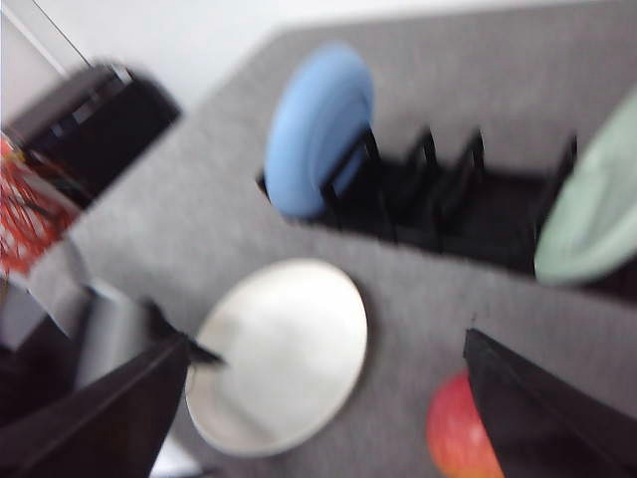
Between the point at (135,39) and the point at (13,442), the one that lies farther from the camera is the point at (135,39).
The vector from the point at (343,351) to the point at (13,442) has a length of 0.376 meters.
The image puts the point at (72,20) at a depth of 1.674 meters.
